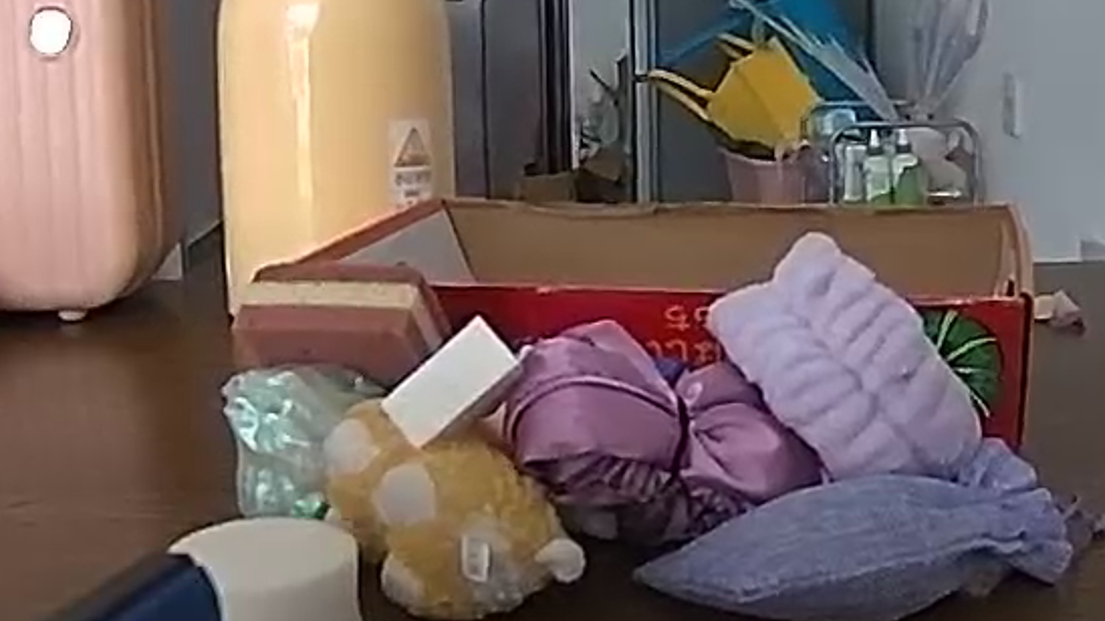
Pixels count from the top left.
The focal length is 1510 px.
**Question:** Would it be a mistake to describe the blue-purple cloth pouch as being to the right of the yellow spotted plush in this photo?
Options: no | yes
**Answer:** no

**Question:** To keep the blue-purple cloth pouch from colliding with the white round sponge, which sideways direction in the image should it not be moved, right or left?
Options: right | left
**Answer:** left

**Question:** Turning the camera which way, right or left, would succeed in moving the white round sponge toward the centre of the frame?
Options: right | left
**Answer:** left

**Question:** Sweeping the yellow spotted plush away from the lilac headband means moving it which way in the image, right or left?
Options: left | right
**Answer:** left

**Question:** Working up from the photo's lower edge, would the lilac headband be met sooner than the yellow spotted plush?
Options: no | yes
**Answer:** no

